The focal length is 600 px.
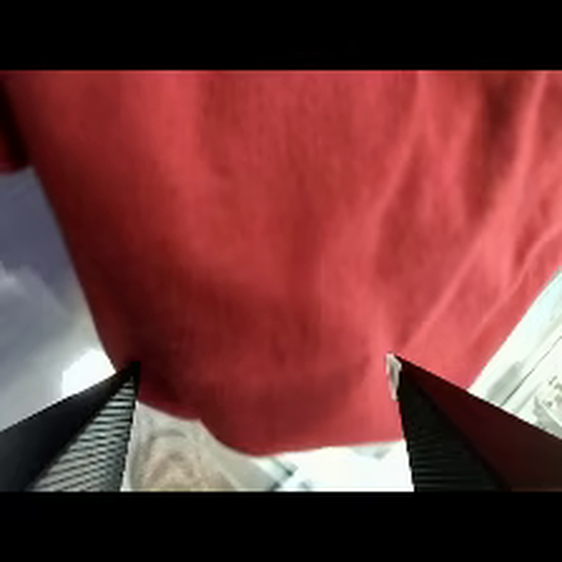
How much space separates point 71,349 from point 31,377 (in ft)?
0.042

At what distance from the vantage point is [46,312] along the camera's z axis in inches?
6.26

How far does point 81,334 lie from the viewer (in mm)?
169

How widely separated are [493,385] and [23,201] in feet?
1.176

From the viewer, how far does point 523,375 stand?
448mm

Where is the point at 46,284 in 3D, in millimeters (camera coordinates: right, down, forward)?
(-56, -2, 156)

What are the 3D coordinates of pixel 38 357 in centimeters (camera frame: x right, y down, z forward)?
(-6.0, 1.8, 16.3)

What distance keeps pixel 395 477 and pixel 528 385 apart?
166mm

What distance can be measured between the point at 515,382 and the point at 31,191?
0.395 metres

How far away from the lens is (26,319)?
156 millimetres

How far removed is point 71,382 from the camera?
0.568ft

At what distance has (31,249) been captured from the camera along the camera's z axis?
0.150m

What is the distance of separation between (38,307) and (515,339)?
343 millimetres

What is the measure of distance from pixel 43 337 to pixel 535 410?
16.27 inches

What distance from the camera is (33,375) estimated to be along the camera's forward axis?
16.4cm

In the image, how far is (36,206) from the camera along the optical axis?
0.146m

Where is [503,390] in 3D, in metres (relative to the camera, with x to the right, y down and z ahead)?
(0.173, 0.071, 0.432)

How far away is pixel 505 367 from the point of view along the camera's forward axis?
418 millimetres
